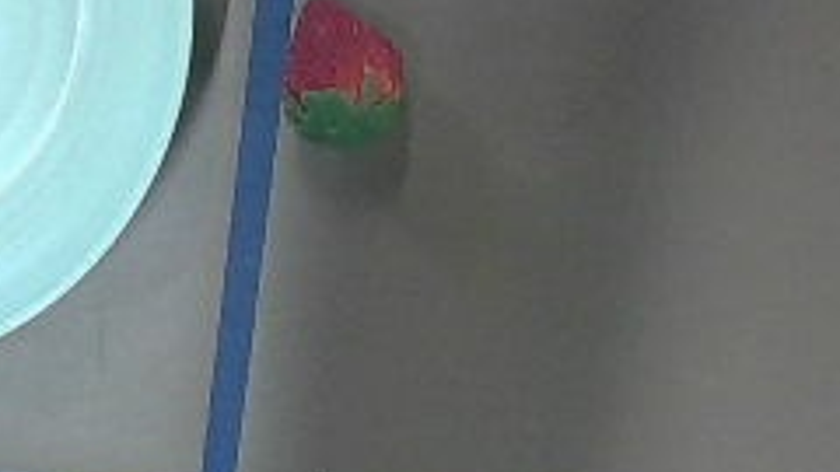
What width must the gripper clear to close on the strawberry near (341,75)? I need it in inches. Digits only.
1.2
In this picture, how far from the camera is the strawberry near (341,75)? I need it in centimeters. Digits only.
40.0
